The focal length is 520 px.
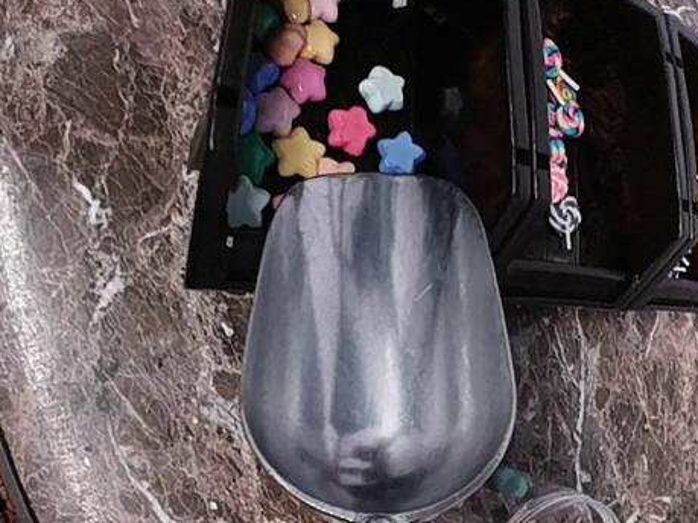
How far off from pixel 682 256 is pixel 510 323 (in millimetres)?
117

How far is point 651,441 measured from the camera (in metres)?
0.349

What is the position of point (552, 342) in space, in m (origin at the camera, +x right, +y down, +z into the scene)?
(0.136, 0.054, 0.328)

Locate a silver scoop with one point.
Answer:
(376, 350)

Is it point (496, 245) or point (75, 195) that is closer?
point (496, 245)

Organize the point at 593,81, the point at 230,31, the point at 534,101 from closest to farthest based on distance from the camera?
1. the point at 230,31
2. the point at 534,101
3. the point at 593,81

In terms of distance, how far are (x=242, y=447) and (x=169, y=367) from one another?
0.188 feet

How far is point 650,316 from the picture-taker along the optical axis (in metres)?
0.361

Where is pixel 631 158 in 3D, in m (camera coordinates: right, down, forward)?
(0.164, -0.061, 0.269)

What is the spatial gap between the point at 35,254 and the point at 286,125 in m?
0.149

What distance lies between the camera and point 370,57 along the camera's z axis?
25.1cm

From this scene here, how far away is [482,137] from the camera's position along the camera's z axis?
207 mm

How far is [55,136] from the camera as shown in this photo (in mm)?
250

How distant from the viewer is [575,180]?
0.305 metres

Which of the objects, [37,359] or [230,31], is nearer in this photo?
[230,31]

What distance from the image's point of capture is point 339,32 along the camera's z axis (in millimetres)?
246

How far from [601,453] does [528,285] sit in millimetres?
186

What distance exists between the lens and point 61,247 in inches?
9.65
